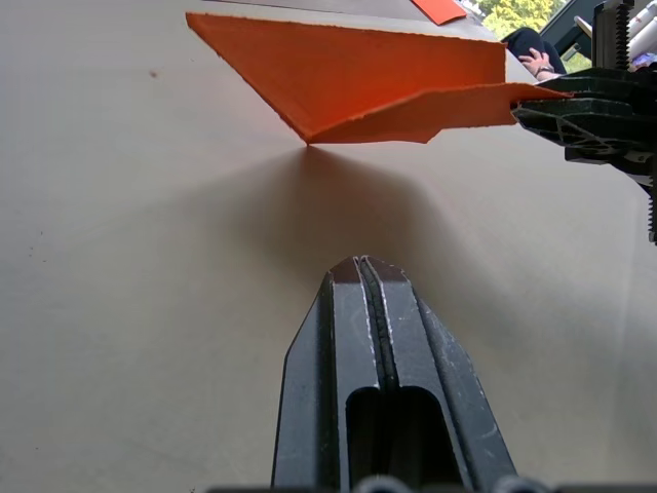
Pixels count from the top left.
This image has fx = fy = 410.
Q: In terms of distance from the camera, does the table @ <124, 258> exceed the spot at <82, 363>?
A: Yes.
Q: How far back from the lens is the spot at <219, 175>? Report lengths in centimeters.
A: 19.0 centimeters.
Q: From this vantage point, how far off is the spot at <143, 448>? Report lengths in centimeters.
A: 11.1 centimeters.
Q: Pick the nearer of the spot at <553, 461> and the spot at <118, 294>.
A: The spot at <118, 294>.
